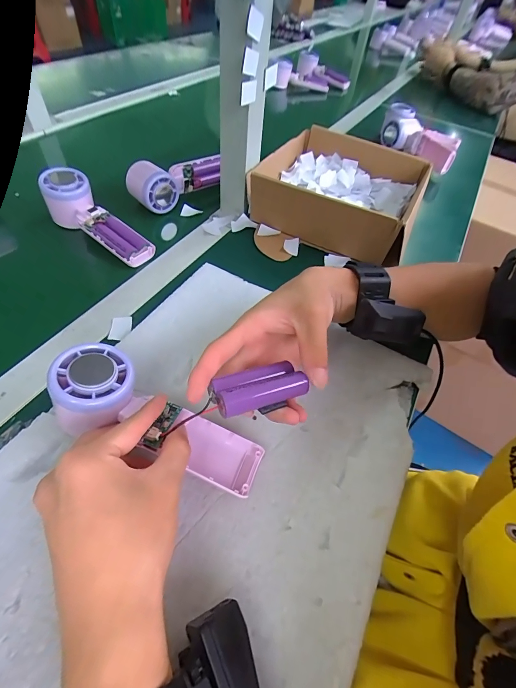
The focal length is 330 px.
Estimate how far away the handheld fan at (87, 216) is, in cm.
42.3
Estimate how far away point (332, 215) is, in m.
0.452
